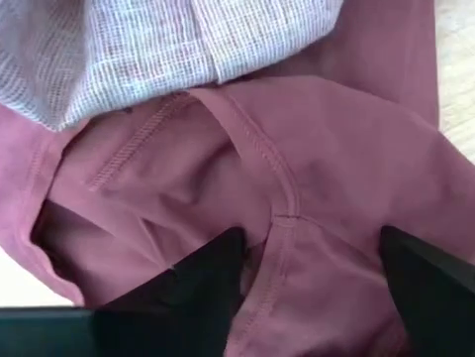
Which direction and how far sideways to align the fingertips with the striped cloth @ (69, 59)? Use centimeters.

left: 6.0

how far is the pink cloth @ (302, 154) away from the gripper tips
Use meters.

0.033

